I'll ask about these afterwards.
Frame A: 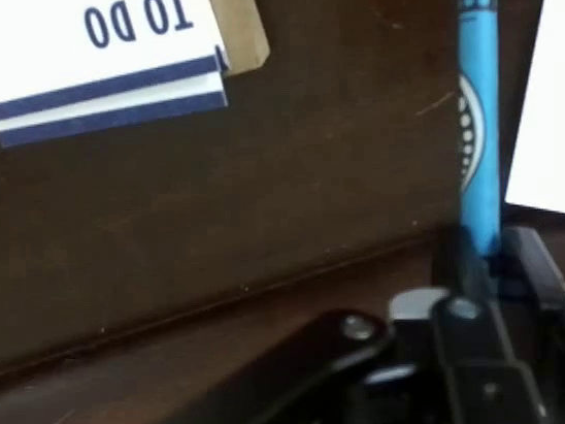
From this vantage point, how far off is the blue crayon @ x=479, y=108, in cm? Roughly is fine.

It's about 17 cm away.

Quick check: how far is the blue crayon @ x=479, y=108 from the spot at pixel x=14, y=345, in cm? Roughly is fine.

Around 21 cm, point to point.

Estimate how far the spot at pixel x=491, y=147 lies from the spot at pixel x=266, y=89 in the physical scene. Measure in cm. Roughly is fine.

The distance is about 9 cm.

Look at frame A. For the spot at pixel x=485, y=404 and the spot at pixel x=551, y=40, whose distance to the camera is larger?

The spot at pixel x=551, y=40 is more distant.

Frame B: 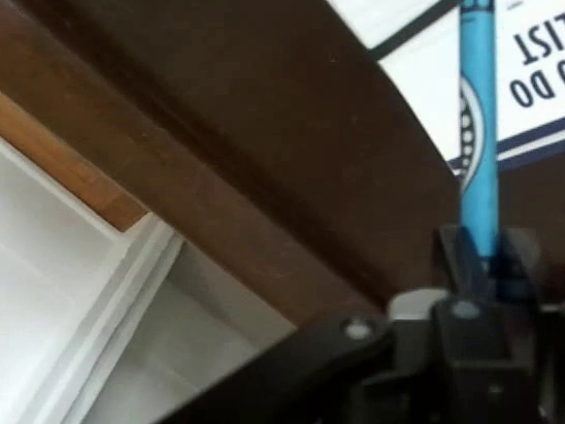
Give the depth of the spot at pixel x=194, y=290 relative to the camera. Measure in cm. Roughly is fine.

Depth: 158 cm.

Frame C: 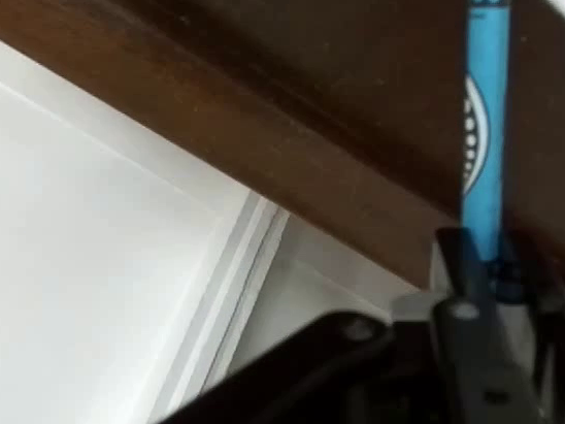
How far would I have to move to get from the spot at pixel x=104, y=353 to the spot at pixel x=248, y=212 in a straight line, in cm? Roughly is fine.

That's roughly 35 cm.

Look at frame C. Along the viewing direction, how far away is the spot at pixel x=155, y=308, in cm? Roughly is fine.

Roughly 138 cm.

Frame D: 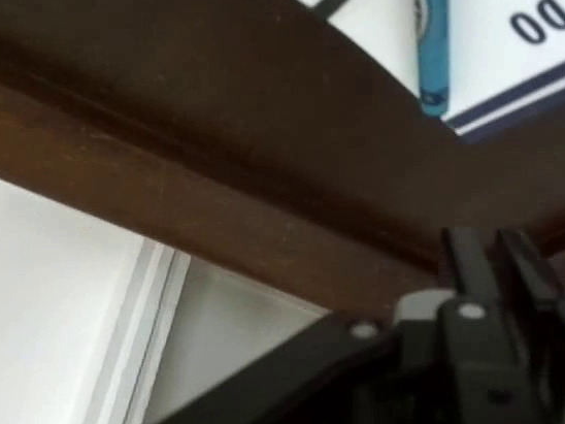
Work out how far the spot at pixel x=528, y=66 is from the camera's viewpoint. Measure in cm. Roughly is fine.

It's roughly 19 cm from the lens.

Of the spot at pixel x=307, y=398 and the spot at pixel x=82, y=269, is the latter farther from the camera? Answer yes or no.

yes

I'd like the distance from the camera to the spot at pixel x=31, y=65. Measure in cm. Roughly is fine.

28 cm, roughly.

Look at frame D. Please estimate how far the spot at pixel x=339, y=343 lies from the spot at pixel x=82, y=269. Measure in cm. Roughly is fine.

Roughly 134 cm.

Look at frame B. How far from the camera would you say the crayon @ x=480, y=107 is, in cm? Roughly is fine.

16 cm.

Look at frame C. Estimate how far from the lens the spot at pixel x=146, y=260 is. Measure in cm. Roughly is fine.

Somewhere near 140 cm.

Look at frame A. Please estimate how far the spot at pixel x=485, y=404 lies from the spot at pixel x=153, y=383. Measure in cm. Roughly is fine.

It's about 20 cm.

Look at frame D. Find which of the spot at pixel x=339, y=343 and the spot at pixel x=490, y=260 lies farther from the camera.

It's the spot at pixel x=490, y=260.

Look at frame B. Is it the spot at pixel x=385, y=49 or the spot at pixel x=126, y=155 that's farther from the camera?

The spot at pixel x=126, y=155 is more distant.

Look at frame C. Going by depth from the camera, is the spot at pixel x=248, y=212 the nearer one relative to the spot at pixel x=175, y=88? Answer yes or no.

no

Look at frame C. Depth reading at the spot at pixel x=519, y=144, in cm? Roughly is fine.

Somewhere near 26 cm.

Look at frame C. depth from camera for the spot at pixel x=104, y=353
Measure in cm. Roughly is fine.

Estimated at 132 cm.

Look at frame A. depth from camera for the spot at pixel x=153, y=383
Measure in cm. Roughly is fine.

27 cm or so.

